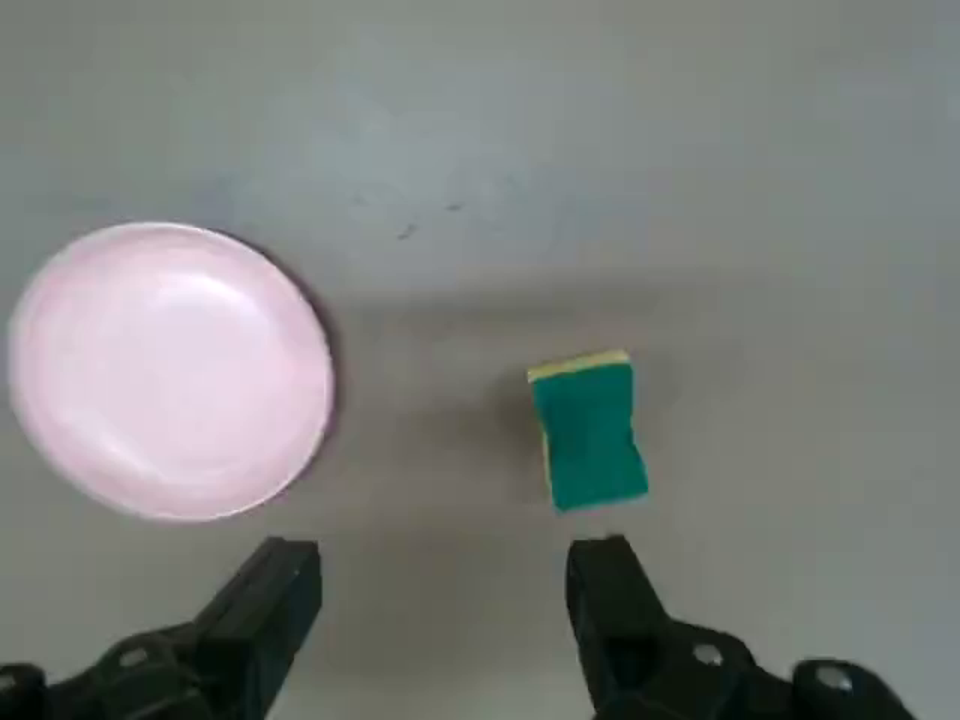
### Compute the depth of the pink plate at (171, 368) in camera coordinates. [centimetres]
roughly 39.6 cm

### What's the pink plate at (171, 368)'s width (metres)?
roughly 0.207 m

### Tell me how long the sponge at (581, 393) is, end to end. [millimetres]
roughly 105 mm

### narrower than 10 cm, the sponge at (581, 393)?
yep

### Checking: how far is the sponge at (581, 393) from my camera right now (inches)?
roughly 15.5 in

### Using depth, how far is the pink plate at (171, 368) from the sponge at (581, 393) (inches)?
roughly 11.0 in

